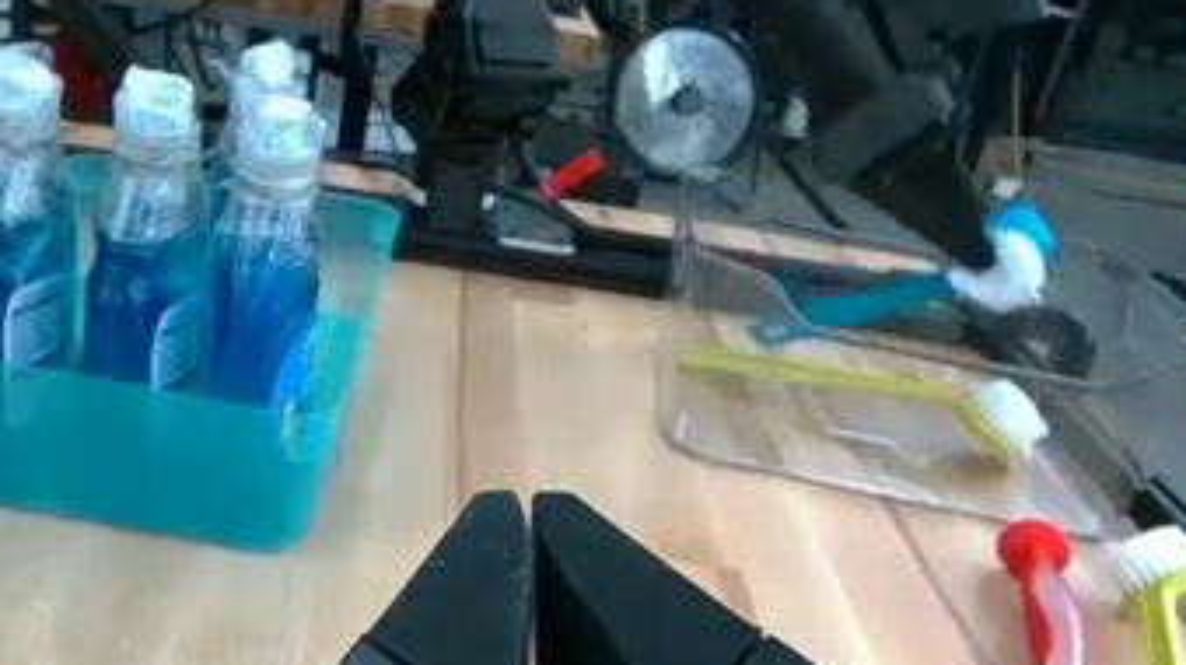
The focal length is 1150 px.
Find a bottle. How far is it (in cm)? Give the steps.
Pixel: (148, 327)
Endpoints: (143, 381), (165, 74)
Size in pixels = sqrt((165 - 143)^2 + (381 - 74)^2) = 308 px
Actual size: about 11.1 cm
Depth = focal length * actual size / size in pixels = 1150 * 11.1 / 308 = 41.4 cm
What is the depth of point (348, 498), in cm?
49.3
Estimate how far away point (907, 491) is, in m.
0.57
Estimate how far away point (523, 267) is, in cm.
74.8
